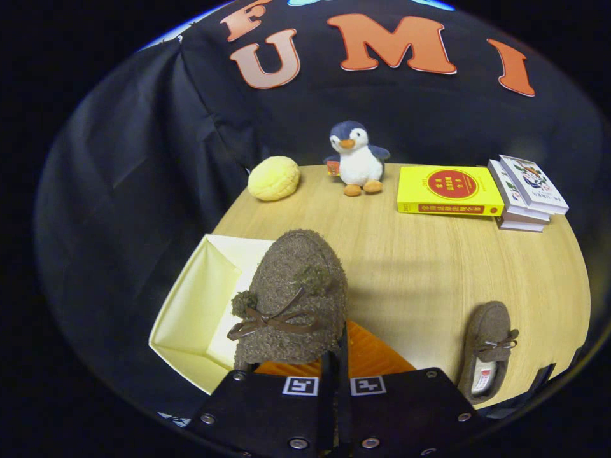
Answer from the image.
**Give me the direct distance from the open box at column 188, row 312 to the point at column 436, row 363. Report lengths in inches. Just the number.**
18.0

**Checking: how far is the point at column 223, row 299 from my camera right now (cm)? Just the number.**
41.5

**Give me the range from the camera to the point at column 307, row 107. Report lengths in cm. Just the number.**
69.3

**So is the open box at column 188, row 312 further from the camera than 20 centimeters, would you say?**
yep

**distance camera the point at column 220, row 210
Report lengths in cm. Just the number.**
111.9

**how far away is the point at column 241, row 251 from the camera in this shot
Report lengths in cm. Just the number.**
37.6

